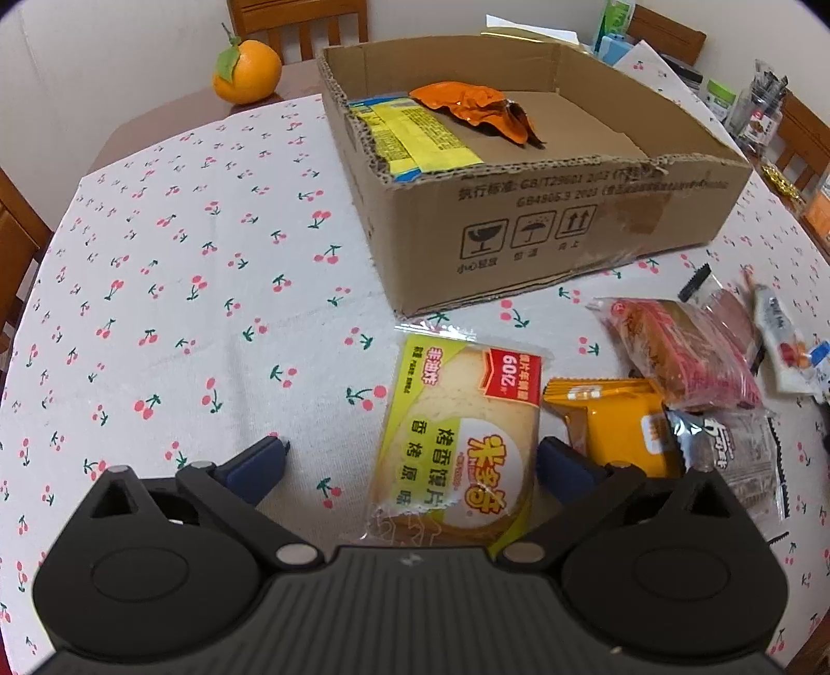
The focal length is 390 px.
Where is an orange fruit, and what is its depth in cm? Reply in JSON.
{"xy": [246, 70], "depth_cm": 30.2}
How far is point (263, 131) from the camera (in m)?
0.30
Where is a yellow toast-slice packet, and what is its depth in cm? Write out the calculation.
Location: (457, 442)
Endpoints: (383, 434), (534, 457)
Apparent size = sqrt((534 - 383)**2 + (457 - 434)**2) = 153 px
True size ~ 5.5 cm
Distance = focal length * true size / apparent size = 390 * 5.5 / 153 = 14.0 cm
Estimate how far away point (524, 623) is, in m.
0.04
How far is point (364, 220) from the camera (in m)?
0.19
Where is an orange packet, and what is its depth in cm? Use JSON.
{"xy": [467, 100], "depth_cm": 25.8}
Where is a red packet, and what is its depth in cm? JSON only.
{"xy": [684, 353], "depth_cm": 12.5}
